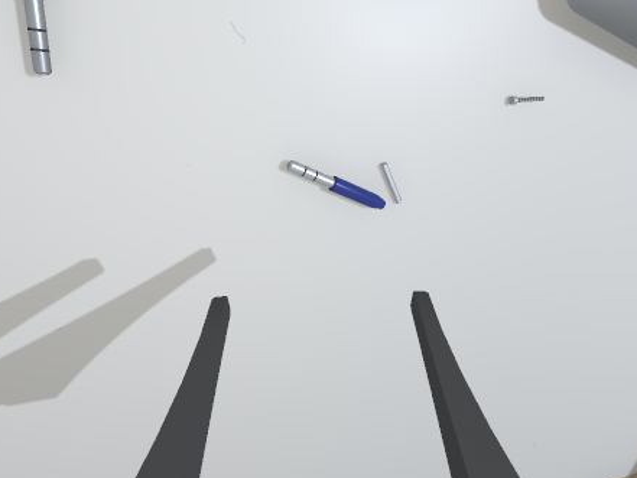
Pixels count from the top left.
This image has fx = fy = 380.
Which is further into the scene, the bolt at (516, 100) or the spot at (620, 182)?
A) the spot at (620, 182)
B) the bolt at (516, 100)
A
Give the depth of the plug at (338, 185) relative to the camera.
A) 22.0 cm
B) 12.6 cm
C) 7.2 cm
A
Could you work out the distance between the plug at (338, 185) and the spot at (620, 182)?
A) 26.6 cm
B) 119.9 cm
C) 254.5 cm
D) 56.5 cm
A
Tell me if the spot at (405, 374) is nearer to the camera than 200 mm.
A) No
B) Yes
A
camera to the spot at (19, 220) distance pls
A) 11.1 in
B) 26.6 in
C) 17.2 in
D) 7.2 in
D
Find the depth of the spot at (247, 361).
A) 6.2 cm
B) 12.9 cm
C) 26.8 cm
C
